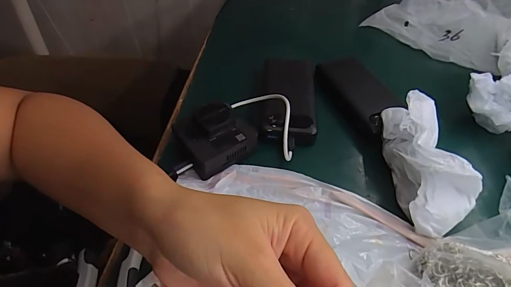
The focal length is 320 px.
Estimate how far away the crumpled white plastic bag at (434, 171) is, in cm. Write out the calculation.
Opposite edges: (387, 108), (459, 222)
Real size: about 13.9 cm
Apparent size = sqrt((459 - 387)^2 + (222 - 108)^2) = 135 px
Distance from the camera = focal length * real size / apparent size = 320 * 13.9 / 135 = 32.9 cm
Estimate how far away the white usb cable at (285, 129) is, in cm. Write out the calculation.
Opposite edges: (231, 104), (290, 160)
Real size: about 9.5 cm
Apparent size = sqrt((290 - 231)^2 + (160 - 104)^2) = 81 px
Distance from the camera = focal length * real size / apparent size = 320 * 9.5 / 81 = 37.5 cm
